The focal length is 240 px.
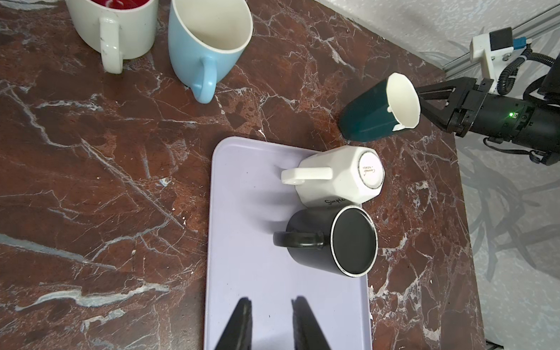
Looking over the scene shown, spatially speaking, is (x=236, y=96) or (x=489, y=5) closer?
(x=236, y=96)

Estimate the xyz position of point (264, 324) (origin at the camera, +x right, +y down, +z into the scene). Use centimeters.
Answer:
(-2.2, 18.5, 31.7)

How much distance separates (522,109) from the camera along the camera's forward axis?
34.2cm

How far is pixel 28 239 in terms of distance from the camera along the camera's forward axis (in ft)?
0.713

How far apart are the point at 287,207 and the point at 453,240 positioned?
0.478 metres

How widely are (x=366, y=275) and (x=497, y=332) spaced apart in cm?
51.7

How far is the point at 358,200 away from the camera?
0.309 metres

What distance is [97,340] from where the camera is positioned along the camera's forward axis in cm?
23.1

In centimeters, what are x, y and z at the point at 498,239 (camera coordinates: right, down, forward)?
(57.5, 15.8, 64.7)

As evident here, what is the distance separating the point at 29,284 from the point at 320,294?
1.117ft

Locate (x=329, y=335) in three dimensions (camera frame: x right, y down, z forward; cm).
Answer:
(7.4, 22.7, 36.5)

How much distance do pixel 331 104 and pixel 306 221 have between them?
0.762 feet

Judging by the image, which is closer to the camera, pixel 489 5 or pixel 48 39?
pixel 48 39

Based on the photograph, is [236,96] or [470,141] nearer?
[236,96]

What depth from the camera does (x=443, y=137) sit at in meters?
0.651

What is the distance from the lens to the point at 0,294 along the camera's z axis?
0.203 meters

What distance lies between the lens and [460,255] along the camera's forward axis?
59.9cm

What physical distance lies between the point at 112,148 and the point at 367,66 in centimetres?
50.3

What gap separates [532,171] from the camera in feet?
1.986

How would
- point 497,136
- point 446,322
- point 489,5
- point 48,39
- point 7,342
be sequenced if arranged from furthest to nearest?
point 489,5 → point 446,322 → point 497,136 → point 48,39 → point 7,342

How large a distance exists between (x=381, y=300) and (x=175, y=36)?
49.0cm

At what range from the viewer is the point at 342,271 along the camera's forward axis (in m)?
0.276

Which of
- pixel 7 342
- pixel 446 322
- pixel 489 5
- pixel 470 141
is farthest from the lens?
pixel 470 141
